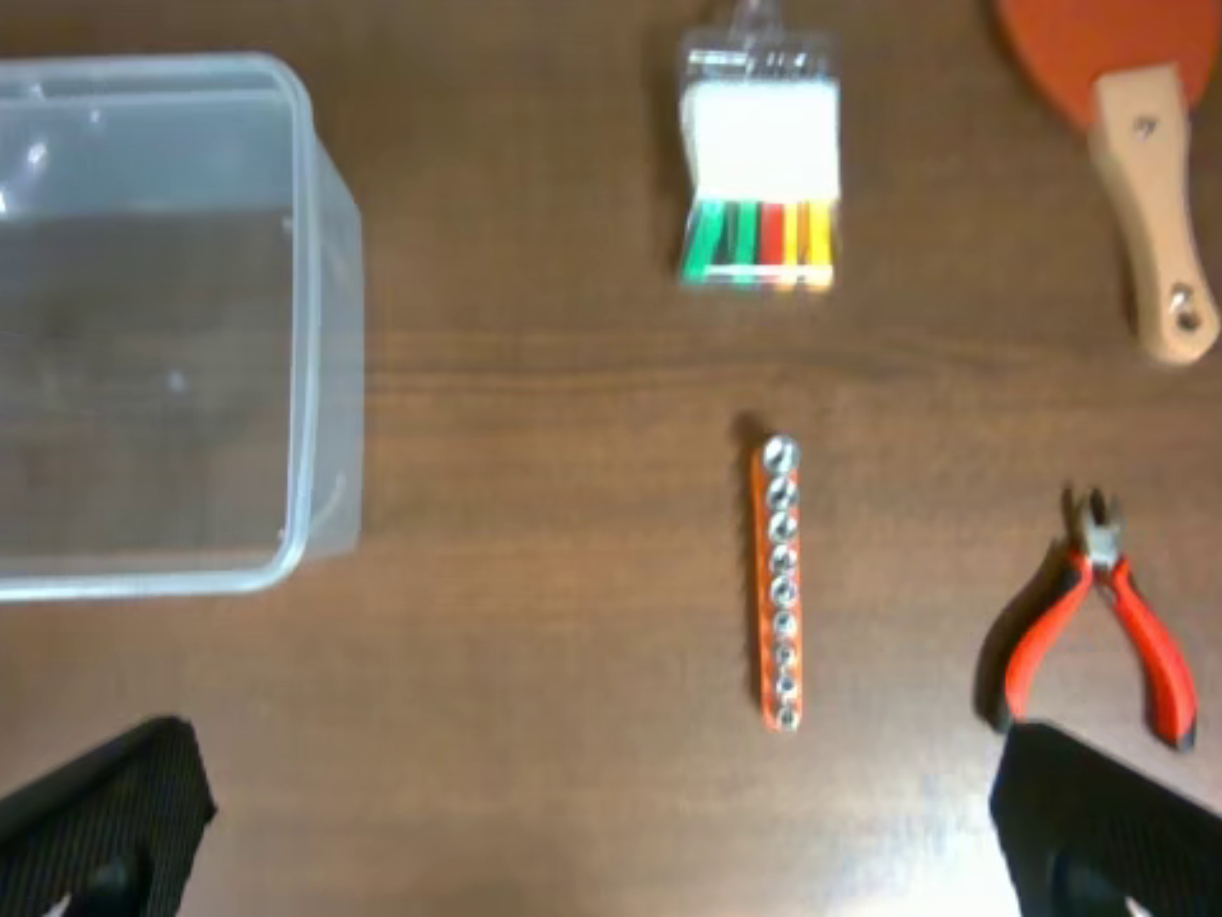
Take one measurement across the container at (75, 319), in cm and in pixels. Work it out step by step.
True size ≈ 18.8 cm
Edge pixels: (65, 62), (77, 597)
Size in the image = √((77 - 65)² + (597 - 62)²) = 535 px
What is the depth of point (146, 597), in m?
0.370
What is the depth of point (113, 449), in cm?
37.8
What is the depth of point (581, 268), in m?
0.379
